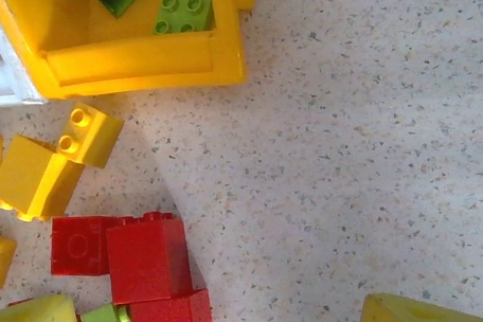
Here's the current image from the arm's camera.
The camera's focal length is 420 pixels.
[request] Which side of centre, left or right, is the only one the red bricks at [148, 258] is absent from?
[reply] right
[request] Which direction would be a mistaken instruction for sliding from the red bricks at [148, 258] over to the yellow bricks at [35, 177] in this image, left or right?
[reply] right
[request] If the gripper ignored the item closer to the image's top edge, which of the red bricks at [148, 258] or the yellow bricks at [35, 177] would it pick?
[reply] the red bricks
[request] A hand reaching in from which edge of the photo is less likely to knock the yellow bricks at [35, 177], left or right?
[reply] right
